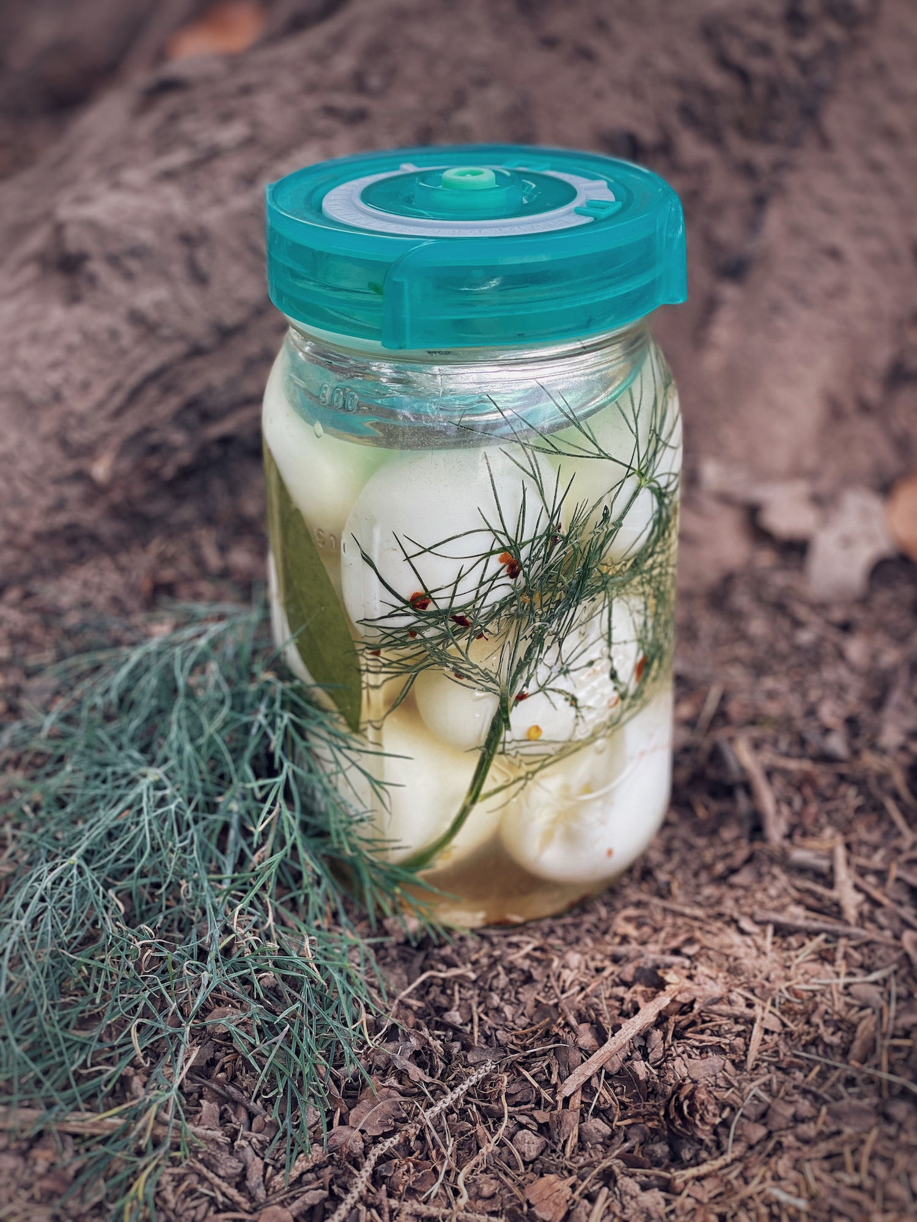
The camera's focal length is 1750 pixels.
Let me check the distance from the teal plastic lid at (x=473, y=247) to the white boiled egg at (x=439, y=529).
6.1 centimetres.

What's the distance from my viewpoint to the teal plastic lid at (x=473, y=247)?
36.2 centimetres.

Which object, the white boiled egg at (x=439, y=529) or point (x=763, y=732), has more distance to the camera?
Point (x=763, y=732).

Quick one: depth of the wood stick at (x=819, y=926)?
43.3 centimetres.

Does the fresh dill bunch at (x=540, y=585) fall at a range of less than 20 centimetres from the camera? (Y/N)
N.

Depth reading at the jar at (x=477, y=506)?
37.9 centimetres.

